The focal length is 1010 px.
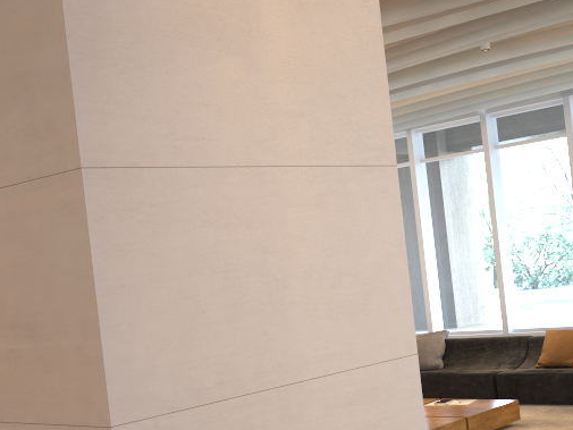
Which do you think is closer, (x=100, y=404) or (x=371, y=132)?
(x=100, y=404)

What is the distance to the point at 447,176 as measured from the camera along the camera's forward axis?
1587cm

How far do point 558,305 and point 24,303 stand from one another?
1291 cm

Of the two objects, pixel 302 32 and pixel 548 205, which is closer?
pixel 302 32

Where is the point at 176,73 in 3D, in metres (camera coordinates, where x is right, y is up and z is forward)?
(-0.29, 0.37, 2.68)

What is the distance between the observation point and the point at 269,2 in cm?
297

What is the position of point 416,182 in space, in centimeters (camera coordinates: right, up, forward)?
(207, 52, 1601)

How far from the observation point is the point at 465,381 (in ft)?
32.3

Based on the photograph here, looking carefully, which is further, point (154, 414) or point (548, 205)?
point (548, 205)

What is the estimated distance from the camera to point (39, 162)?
2.54 metres

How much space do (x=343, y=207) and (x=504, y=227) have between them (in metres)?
12.5

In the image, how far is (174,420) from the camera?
2531mm

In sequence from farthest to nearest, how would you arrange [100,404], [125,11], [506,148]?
[506,148] → [125,11] → [100,404]

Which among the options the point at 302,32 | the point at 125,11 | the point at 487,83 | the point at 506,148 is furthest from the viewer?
the point at 506,148

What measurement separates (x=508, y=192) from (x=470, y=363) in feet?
17.2

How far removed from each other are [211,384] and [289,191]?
633 millimetres

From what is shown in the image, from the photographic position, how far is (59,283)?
98.7 inches

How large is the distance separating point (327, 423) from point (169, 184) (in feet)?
2.88

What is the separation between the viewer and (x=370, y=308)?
10.3ft

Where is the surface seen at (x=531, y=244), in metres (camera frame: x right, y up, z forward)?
(3.64, -0.44, 14.89)

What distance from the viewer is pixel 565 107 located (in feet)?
46.6

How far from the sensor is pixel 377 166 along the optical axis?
3253mm

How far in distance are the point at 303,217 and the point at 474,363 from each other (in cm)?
784
